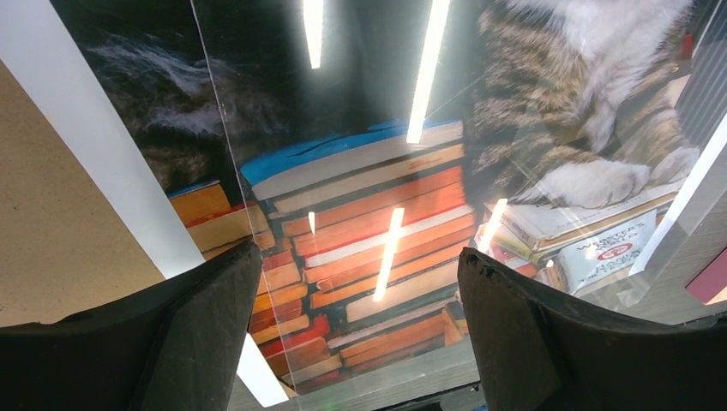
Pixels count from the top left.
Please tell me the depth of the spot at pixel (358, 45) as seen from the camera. The camera is 113 mm from the spot at pixel (358, 45).
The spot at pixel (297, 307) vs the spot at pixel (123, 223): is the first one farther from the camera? Yes
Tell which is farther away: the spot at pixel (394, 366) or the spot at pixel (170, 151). It would be the spot at pixel (394, 366).
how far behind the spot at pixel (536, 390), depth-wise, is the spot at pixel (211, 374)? By about 28 mm.
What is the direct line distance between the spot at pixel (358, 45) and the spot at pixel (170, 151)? Best guess: 67 mm.
